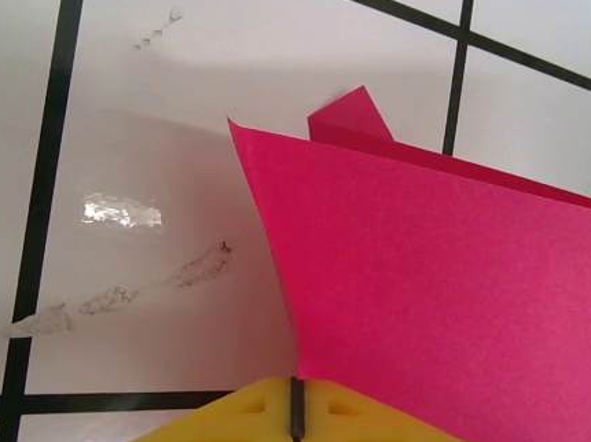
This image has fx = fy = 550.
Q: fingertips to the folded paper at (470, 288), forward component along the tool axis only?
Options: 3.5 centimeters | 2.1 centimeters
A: 2.1 centimeters
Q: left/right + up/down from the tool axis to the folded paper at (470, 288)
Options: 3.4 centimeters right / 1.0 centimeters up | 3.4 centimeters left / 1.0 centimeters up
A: 3.4 centimeters right / 1.0 centimeters up
